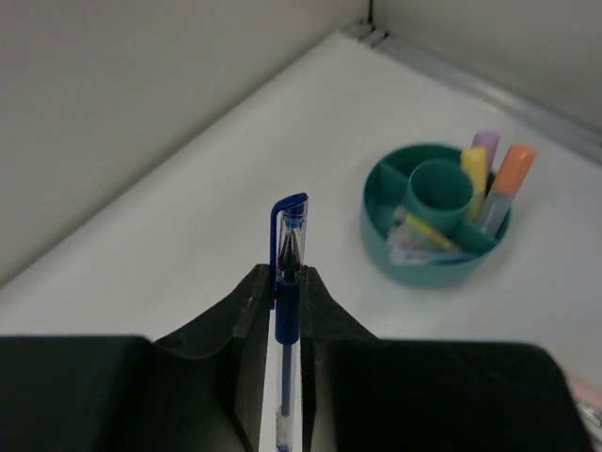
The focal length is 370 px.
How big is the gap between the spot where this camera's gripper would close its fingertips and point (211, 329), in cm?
6.8

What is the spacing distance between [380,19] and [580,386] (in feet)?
2.22

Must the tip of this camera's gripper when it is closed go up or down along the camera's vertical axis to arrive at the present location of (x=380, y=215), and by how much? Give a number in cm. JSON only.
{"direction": "up", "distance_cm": 3.7}

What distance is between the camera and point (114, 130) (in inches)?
18.11

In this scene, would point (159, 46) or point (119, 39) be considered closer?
point (119, 39)

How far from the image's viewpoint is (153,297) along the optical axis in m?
0.45

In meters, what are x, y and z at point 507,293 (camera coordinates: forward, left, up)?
(0.417, -0.240, -0.070)

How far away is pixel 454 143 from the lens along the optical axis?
1.701ft

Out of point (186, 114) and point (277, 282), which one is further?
point (186, 114)

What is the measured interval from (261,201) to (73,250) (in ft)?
0.85

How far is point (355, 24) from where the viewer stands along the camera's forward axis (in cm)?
68.1

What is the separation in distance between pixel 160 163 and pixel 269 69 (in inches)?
9.18

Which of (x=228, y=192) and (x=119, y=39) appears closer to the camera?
(x=119, y=39)

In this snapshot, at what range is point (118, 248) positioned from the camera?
486 millimetres

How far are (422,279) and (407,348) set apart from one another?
1.246ft

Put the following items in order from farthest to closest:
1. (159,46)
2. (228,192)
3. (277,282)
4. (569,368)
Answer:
(228,192), (159,46), (569,368), (277,282)

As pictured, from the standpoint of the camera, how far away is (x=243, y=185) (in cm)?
51.5

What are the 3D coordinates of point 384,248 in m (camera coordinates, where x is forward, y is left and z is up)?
(0.362, -0.086, -0.016)

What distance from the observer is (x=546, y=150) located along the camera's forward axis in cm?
50.1

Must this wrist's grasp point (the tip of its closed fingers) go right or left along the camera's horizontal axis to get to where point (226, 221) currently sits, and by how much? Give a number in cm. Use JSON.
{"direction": "left", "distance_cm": 8.9}

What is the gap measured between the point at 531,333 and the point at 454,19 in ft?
1.70

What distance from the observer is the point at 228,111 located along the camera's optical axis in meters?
0.59

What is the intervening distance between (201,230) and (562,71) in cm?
58.9

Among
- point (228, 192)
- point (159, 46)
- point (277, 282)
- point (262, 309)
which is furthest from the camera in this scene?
point (228, 192)

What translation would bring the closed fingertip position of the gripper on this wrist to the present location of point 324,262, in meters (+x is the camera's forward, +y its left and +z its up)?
(0.304, -0.038, -0.020)

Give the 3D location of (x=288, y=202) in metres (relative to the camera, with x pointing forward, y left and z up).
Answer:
(0.132, 0.003, 0.010)

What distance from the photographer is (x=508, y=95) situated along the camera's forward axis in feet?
1.86
